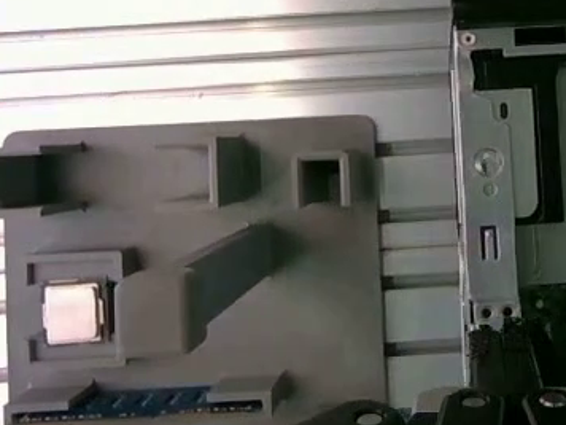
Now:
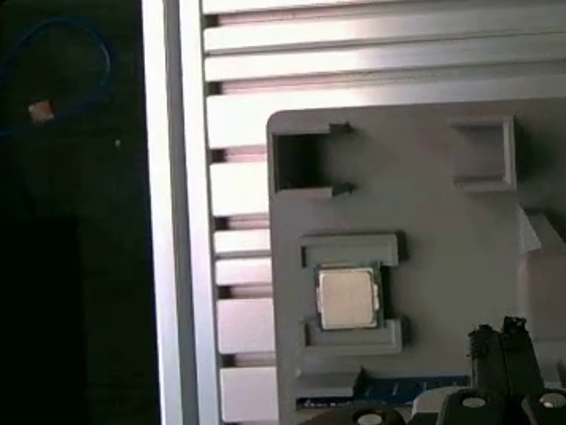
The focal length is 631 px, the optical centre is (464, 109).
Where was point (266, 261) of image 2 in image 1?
[2, 279]
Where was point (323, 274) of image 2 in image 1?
[49, 291]
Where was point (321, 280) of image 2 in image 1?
[47, 297]
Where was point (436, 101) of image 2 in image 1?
[174, 121]
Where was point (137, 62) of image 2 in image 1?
hidden
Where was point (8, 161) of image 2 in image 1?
out of view
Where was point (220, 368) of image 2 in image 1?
out of view
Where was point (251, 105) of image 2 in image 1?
out of view
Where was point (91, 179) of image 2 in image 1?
out of view
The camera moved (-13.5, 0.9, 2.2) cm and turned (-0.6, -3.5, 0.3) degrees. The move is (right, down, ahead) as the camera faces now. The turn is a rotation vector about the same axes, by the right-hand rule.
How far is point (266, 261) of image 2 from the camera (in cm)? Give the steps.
In image 1: (2, 279)
Lens distortion: too large to triangulate
Estimated depth ≈ 36.6 cm
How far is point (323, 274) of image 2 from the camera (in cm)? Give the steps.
In image 1: (49, 291)
Lens distortion: too large to triangulate
Estimated depth ≈ 34.4 cm
